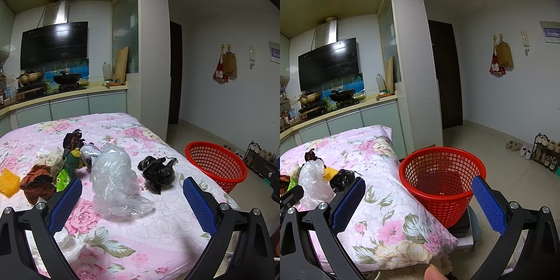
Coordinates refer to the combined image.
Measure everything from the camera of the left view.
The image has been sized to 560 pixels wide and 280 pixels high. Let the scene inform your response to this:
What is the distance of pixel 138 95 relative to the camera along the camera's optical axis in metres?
1.08

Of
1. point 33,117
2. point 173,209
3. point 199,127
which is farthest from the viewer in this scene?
point 199,127

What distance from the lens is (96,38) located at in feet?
4.19

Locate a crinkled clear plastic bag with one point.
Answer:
(115, 183)

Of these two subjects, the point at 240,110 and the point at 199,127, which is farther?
the point at 199,127

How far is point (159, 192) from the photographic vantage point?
209mm

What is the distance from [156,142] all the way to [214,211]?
30.2 cm

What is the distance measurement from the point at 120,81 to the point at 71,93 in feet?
1.63

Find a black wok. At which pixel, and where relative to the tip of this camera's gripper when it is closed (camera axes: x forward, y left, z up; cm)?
[67, 78], offset (93.2, 68.6, 64.4)

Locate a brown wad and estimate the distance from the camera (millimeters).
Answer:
(38, 183), 142 millimeters

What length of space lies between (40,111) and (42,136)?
0.77 m

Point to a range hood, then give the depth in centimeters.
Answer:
(54, 44), 97.7 centimeters

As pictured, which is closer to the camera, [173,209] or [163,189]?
[173,209]

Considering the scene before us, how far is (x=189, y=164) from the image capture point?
28.1 cm

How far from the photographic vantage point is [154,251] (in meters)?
0.12

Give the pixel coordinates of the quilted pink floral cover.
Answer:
(110, 232)

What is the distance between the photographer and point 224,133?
1.78 meters

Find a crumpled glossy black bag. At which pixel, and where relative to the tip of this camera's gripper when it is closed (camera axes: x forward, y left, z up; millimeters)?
[156, 172], offset (81, -36, -15)

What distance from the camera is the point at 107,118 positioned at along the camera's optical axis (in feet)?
1.85

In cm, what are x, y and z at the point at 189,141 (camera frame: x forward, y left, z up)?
(190.4, -74.0, -1.8)

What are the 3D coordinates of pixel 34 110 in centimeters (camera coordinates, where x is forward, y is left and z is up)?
(86.4, 91.5, 27.0)

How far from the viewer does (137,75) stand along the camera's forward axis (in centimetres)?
101.7

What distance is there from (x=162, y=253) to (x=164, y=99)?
1193 millimetres
